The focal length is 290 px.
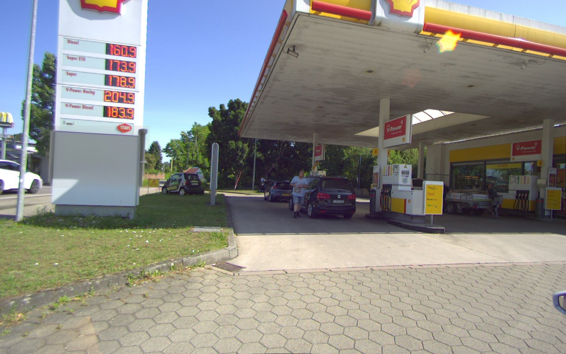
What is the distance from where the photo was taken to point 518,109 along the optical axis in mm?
12859

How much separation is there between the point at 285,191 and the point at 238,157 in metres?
19.1

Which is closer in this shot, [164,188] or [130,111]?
[130,111]

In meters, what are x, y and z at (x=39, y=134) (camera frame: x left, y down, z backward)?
(48.51, -8.51, -57.41)

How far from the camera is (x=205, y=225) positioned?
739 centimetres

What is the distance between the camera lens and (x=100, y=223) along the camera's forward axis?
23.4ft

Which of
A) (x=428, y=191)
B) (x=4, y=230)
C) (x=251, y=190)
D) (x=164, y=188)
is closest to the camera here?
(x=4, y=230)

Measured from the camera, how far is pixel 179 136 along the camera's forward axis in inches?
2291

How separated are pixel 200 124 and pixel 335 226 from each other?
5551 centimetres

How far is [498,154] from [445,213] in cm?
669

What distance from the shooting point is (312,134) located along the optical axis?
20797mm

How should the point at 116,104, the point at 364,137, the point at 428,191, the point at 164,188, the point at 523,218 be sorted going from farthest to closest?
the point at 364,137 → the point at 164,188 → the point at 523,218 → the point at 428,191 → the point at 116,104

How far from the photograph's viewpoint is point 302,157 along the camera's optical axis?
4049 cm

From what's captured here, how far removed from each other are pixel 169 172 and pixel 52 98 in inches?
422

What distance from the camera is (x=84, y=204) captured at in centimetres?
777

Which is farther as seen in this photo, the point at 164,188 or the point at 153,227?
the point at 164,188

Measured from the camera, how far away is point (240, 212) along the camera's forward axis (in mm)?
11261

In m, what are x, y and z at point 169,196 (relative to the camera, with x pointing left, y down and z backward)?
(6.28, 0.90, -15.74)

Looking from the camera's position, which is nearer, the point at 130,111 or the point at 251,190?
the point at 130,111

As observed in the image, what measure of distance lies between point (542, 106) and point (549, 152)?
152 inches

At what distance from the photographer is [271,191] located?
18617mm

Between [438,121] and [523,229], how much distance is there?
30.2ft

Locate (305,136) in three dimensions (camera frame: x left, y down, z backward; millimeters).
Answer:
(-1674, -3332, -23475)
